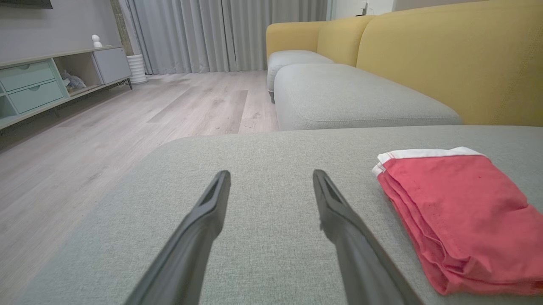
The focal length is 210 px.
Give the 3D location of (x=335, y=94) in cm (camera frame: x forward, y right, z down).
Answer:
(75.1, 23.4, -24.4)

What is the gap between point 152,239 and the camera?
0.765ft

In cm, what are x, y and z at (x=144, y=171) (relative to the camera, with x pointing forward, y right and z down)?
(36.8, -22.9, 1.9)

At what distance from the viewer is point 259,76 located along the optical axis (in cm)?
300.3

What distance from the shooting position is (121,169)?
1.027 metres

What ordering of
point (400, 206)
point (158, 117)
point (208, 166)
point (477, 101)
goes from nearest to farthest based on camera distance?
point (400, 206)
point (208, 166)
point (477, 101)
point (158, 117)

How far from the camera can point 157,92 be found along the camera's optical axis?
238.9 centimetres

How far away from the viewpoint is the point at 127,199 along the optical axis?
0.303m

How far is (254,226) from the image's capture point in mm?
238

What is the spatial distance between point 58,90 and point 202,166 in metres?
2.094

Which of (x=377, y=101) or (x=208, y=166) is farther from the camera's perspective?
(x=377, y=101)

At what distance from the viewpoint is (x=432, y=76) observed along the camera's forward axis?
81.9cm

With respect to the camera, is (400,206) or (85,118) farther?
(85,118)

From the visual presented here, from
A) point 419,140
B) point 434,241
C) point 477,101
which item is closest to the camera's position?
point 434,241

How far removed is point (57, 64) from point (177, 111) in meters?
1.362

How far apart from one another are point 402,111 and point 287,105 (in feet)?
1.384

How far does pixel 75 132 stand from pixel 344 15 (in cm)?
299.0

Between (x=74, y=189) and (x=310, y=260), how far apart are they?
3.797ft

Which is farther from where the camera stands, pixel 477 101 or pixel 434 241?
pixel 477 101

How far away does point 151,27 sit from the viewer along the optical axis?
313.1 centimetres

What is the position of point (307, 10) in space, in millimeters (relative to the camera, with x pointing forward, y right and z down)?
(3148, 557, -2344)

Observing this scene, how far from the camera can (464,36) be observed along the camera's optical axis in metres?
0.679

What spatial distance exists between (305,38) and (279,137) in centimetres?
264.7
